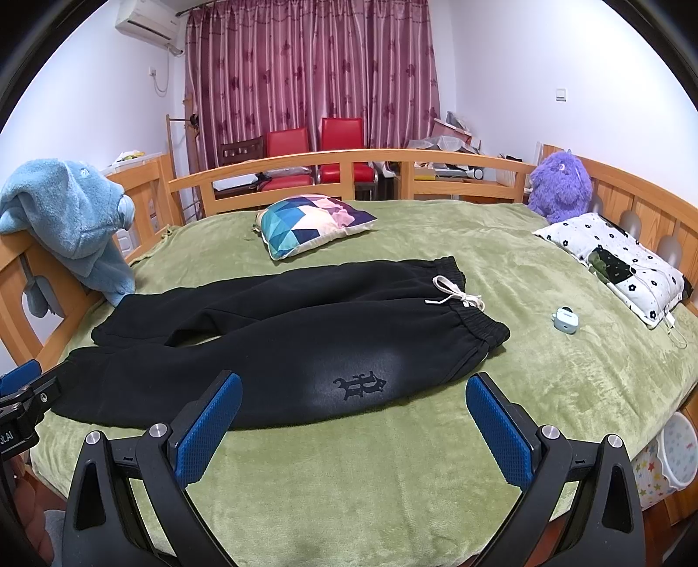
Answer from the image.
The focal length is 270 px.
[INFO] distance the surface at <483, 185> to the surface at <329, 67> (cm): 177.4
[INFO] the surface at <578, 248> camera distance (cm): 72.4
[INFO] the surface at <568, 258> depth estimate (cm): 72.8
